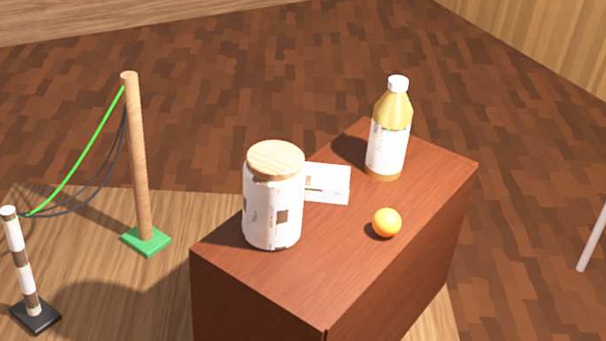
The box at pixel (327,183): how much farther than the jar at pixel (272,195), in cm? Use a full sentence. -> Along the optical axis, the box at pixel (327,183) is offset behind the jar at pixel (272,195) by 16.0 centimetres.
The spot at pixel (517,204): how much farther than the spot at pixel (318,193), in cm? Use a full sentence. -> Along the optical axis, the spot at pixel (517,204) is offset behind the spot at pixel (318,193) by 161.9 centimetres.
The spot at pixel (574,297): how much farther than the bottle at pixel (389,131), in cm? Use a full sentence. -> Along the optical axis, the spot at pixel (574,297) is offset behind the bottle at pixel (389,131) by 121.8 centimetres.
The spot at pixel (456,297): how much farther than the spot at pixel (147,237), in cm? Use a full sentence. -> Along the optical axis, the spot at pixel (456,297) is offset behind the spot at pixel (147,237) by 87.4 centimetres.
